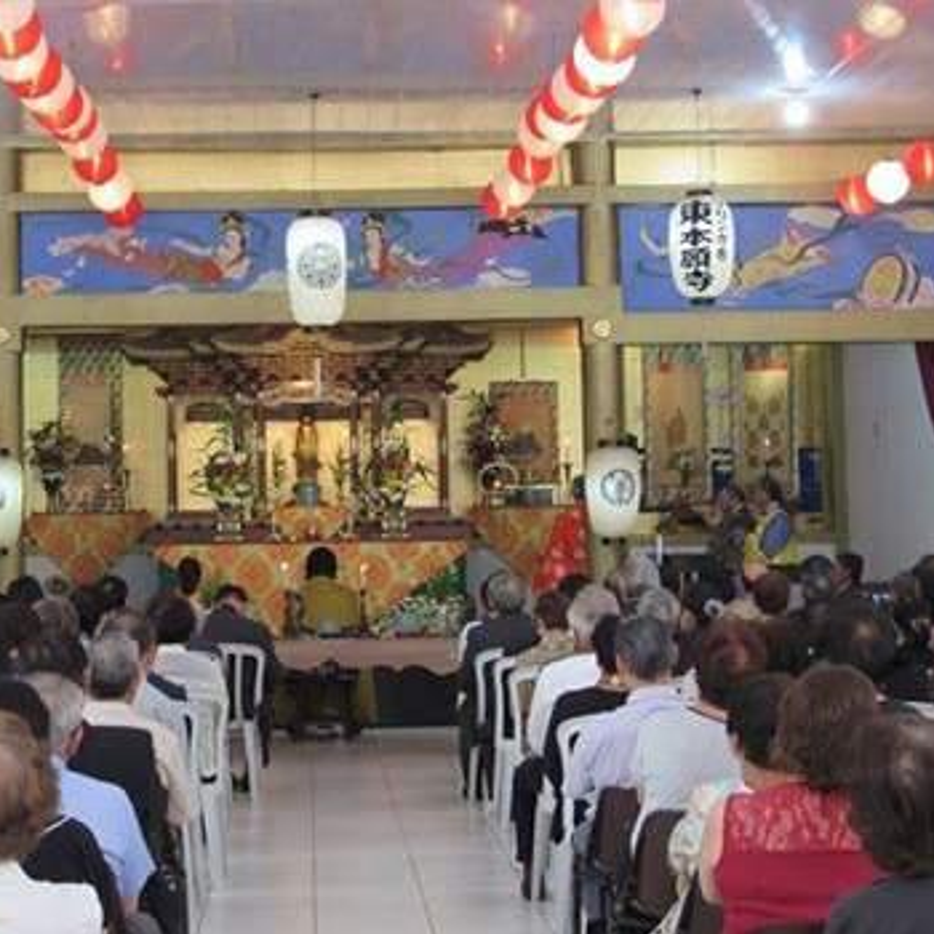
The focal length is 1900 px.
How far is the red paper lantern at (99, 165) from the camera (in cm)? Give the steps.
Endpoints: (75, 175), (118, 159)
True span ≈ 24.2 cm
Apparent span = √((118 − 75)² + (175 − 159)²) = 46 px
Distance = focal length × true span / apparent span = 1900 × 24.2 / 46 = 999.6 cm
